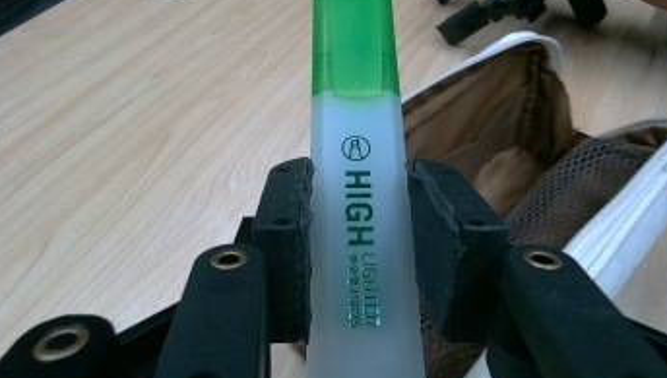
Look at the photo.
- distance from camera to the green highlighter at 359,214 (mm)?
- Maybe 105 mm.
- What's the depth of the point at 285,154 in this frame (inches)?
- Maybe 12.4 in.
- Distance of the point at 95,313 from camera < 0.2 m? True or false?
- false
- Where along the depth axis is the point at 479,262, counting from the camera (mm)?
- Estimated at 80 mm.
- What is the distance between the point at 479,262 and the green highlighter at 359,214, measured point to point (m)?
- ~0.034 m
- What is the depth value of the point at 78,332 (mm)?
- 61 mm.
